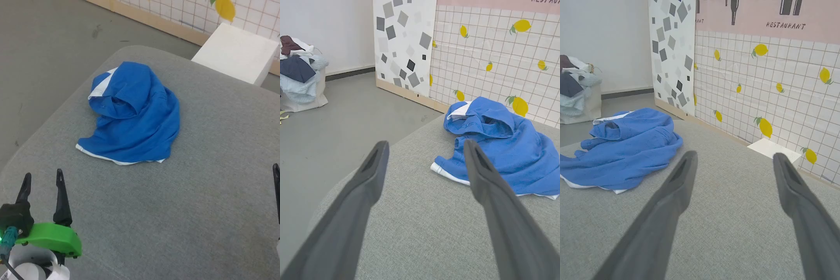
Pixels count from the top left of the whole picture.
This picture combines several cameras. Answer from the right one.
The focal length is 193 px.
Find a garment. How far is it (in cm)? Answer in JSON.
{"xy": [619, 150], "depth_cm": 32.7}
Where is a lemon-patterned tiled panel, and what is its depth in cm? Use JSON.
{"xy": [829, 97], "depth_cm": 75.3}
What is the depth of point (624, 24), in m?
1.694
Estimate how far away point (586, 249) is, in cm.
22.0
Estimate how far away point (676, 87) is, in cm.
142.0
